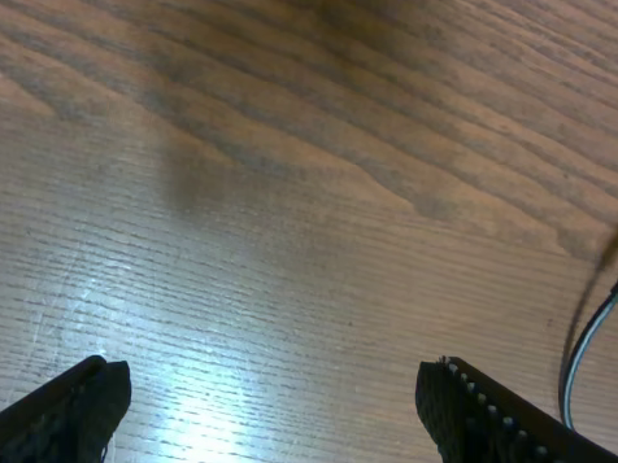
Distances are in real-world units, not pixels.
> distance from the spot at pixel (101, 398) to the spot at pixel (464, 81)?
18.9cm
> distance from the spot at pixel (600, 75) to the spot at pixel (303, 83)?
14.5cm
> distance from the spot at pixel (244, 42) to the spot at pixel (75, 407)?
14.7cm
